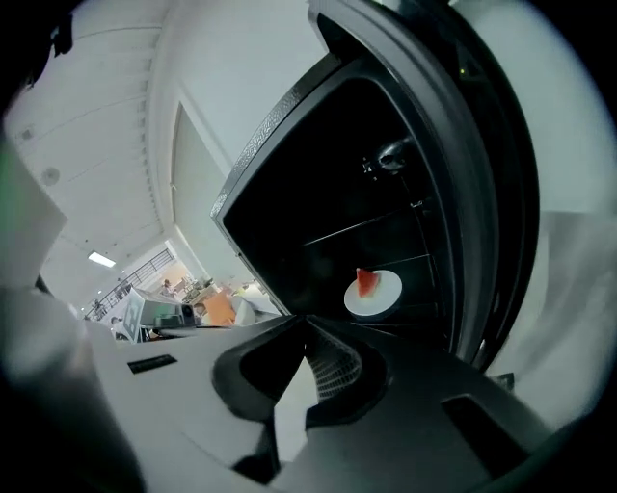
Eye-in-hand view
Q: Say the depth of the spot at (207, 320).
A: About 84.1 in from the camera.
